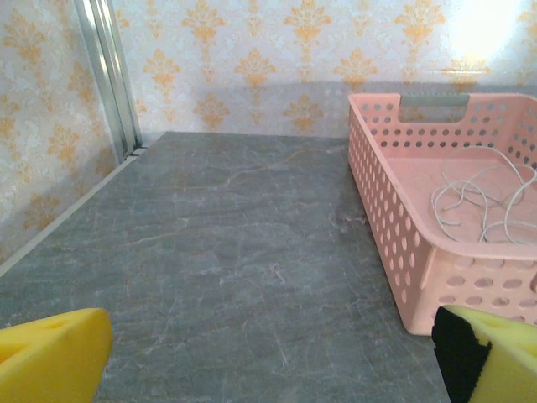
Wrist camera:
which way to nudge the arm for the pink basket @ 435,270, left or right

right

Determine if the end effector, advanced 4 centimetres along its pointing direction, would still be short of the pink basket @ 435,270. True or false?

true

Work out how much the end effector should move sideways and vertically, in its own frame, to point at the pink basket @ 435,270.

right 8.8 centimetres, down 3.6 centimetres

